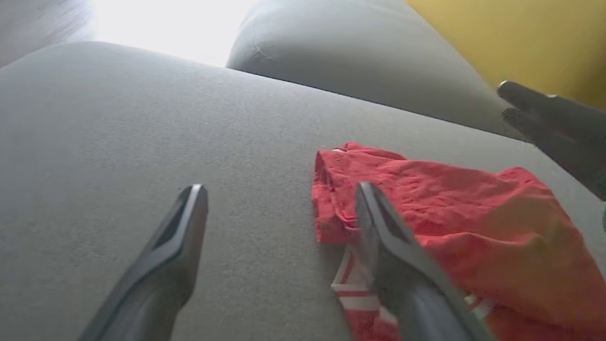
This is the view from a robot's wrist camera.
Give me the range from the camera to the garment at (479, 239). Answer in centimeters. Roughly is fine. 25
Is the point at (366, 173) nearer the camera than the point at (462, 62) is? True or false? True
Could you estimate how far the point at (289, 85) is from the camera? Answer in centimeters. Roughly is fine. 47
